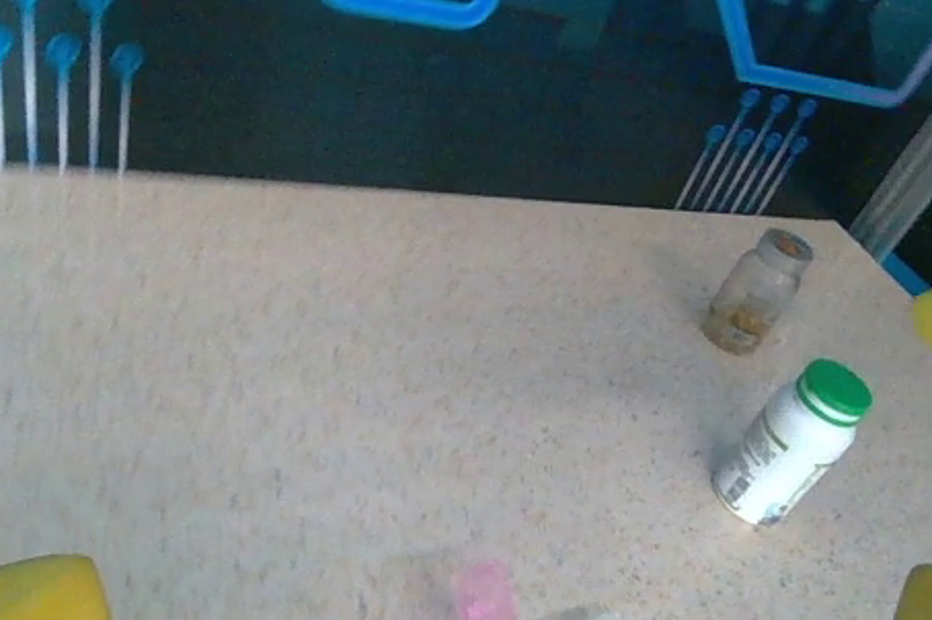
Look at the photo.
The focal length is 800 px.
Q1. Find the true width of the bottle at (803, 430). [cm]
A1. 4.6 centimetres

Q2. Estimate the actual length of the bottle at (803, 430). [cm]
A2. 11.2 centimetres

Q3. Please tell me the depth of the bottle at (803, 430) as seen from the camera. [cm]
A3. 44.9 centimetres

